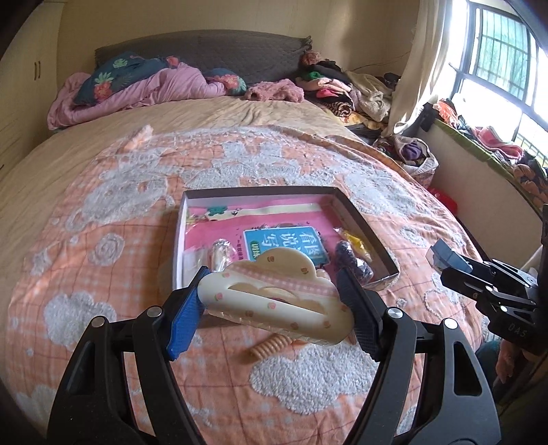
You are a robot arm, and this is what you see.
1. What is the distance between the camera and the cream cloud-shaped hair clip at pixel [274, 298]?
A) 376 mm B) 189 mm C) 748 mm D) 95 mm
D)
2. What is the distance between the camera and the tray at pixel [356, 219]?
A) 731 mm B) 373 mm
B)
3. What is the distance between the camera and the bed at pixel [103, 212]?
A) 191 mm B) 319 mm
B)
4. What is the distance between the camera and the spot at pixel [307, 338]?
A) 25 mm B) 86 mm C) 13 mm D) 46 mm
B)
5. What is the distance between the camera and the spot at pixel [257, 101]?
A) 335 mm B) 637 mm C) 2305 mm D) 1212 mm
D)
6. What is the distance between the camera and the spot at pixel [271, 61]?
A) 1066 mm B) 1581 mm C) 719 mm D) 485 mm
B)
